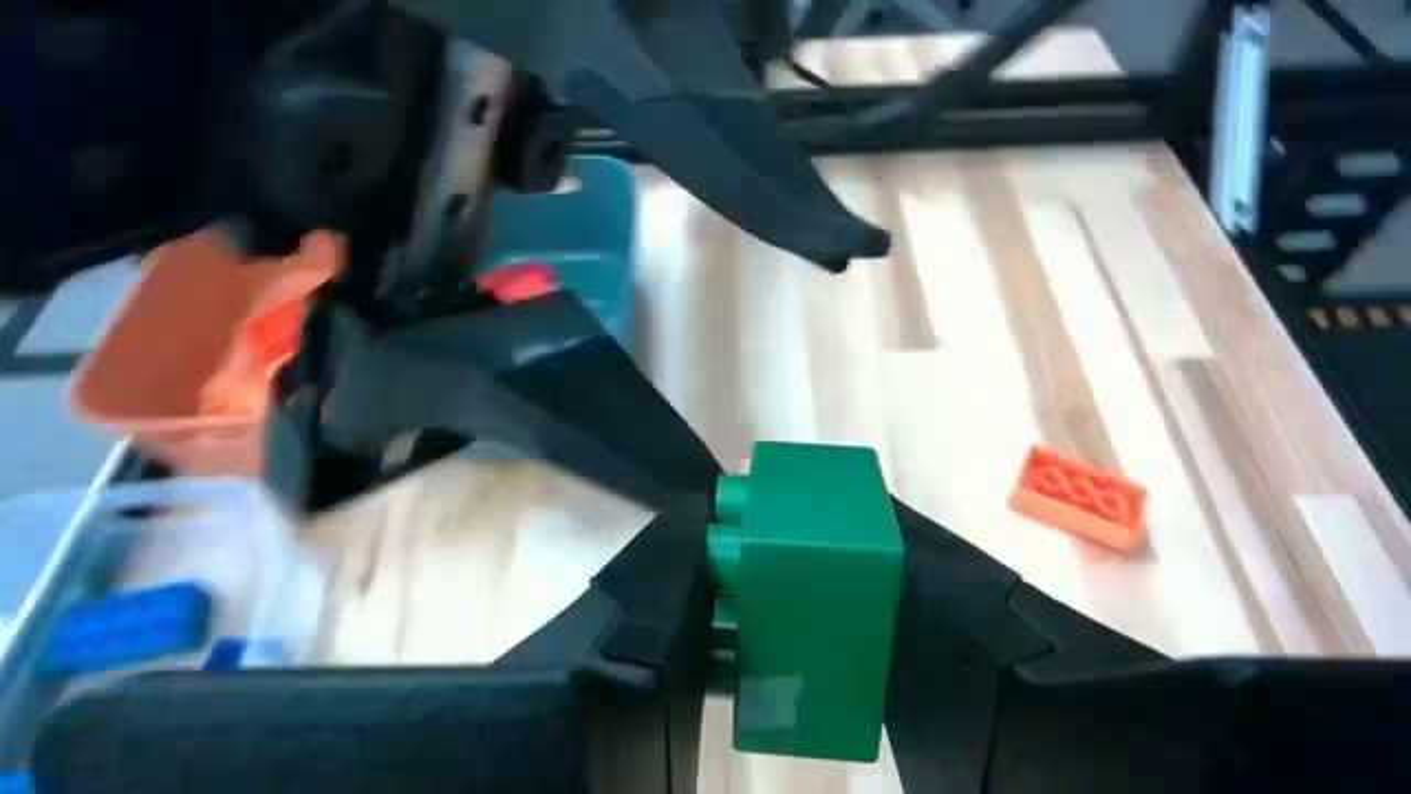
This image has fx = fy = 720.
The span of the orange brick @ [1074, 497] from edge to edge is 38 millimeters.
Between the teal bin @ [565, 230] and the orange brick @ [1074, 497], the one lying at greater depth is the teal bin.
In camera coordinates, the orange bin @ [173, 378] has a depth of 445 millimeters.
